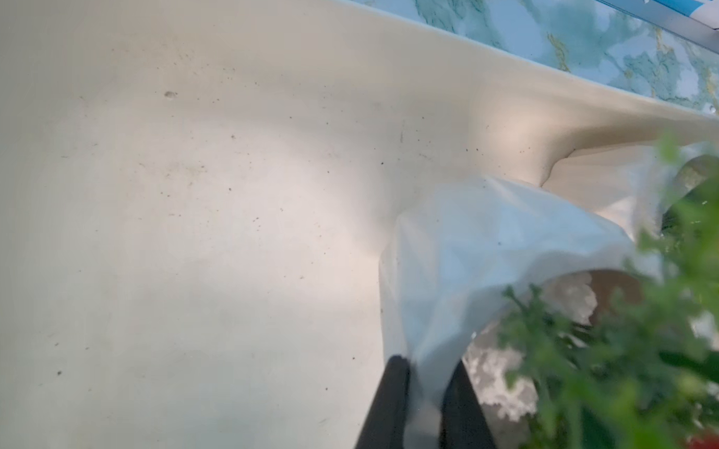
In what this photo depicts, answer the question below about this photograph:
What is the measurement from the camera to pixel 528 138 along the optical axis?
0.205m

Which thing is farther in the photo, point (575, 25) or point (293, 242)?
point (575, 25)

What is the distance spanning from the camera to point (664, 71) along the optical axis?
0.245m

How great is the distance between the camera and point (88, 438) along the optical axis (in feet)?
0.583

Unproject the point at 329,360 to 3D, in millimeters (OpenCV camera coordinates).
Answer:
(-13, 65, 197)

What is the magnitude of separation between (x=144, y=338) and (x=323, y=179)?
10.0 centimetres

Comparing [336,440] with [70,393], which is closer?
[70,393]

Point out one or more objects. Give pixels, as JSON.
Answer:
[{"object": "potted gypsophila", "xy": [469, 251]}, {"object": "storage box", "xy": [144, 45]}]

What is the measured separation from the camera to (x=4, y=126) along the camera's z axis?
0.527 feet

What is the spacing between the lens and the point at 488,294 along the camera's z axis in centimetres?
8.4

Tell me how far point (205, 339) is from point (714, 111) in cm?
42.5

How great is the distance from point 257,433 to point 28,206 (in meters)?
0.134

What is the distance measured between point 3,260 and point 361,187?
5.70 inches

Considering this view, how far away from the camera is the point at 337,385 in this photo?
0.199m

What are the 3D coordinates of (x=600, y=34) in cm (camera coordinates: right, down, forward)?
(18.4, -13.5, 22.7)

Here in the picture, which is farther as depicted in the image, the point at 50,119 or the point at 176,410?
the point at 176,410

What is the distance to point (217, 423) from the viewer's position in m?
0.188

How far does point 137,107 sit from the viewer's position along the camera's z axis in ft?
0.546
